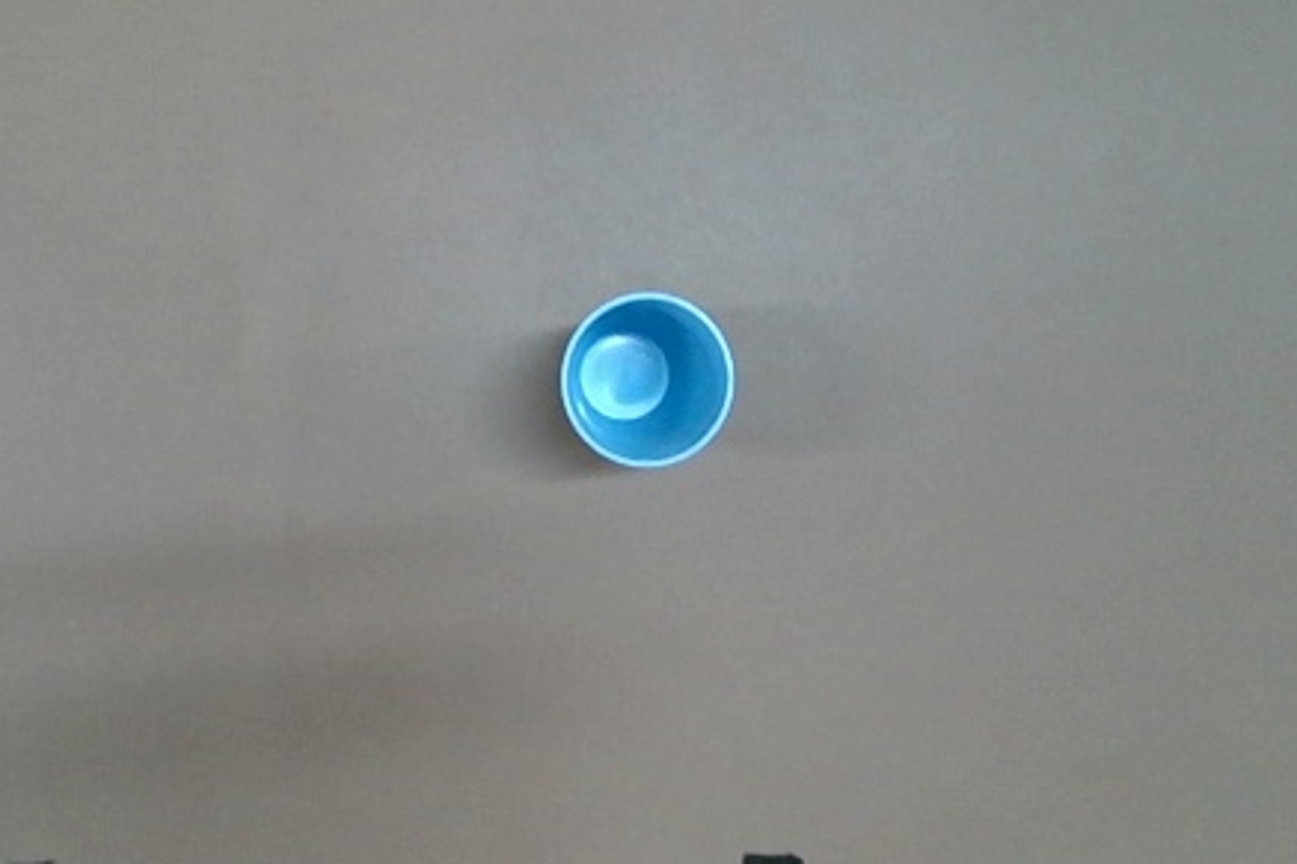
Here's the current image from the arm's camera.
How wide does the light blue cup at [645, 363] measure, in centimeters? ~9.0 centimeters
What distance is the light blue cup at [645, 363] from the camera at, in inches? ~24.5 inches
